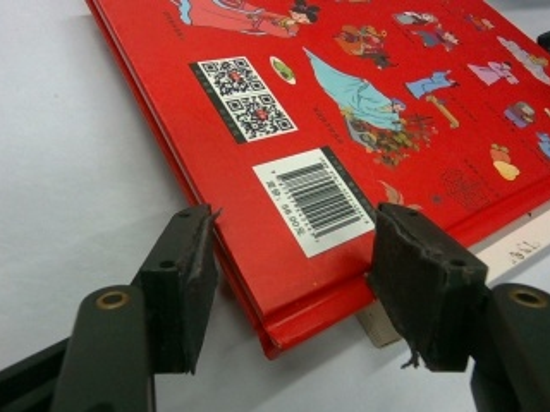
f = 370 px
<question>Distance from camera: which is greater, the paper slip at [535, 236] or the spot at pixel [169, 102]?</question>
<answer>the paper slip at [535, 236]</answer>
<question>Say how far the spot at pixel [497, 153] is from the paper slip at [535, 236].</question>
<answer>approximately 38 mm</answer>
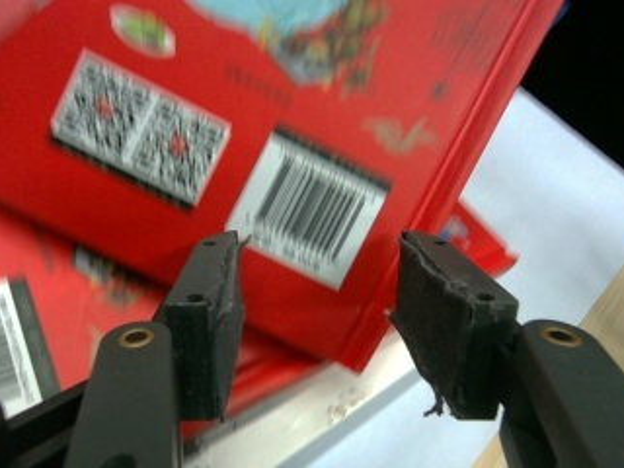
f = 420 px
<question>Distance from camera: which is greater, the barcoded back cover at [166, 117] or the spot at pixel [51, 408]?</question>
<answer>the barcoded back cover at [166, 117]</answer>
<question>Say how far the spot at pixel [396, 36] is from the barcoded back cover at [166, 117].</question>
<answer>approximately 71 mm</answer>
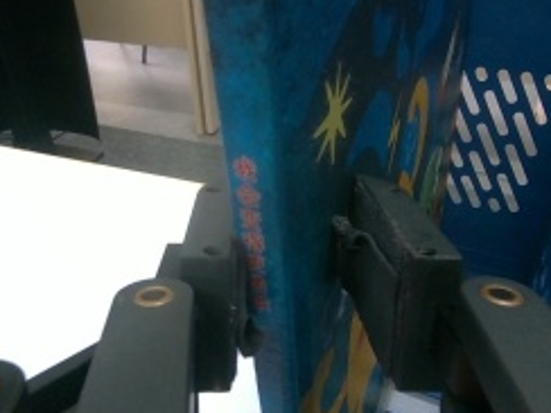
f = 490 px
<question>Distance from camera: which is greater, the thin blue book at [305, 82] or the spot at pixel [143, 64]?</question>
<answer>the spot at pixel [143, 64]</answer>
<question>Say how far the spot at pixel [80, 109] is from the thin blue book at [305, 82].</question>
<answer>approximately 1566 mm</answer>
